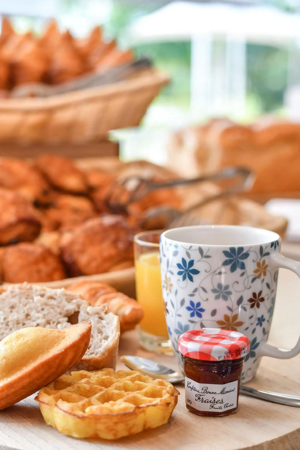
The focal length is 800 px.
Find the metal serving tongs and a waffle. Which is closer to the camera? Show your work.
Metal serving tongs: at (171, 214), depth ~ 80.2 cm
Waffle: at (106, 403), depth ~ 46.5 cm
Comparison: 46.5 < 80.2
Closer to the camera: waffle
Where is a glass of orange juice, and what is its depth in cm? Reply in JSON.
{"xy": [150, 292], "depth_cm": 60.7}
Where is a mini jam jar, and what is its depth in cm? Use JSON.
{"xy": [212, 369], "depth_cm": 47.8}
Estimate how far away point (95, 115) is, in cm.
99.6
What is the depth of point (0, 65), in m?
0.999
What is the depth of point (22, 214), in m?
0.745
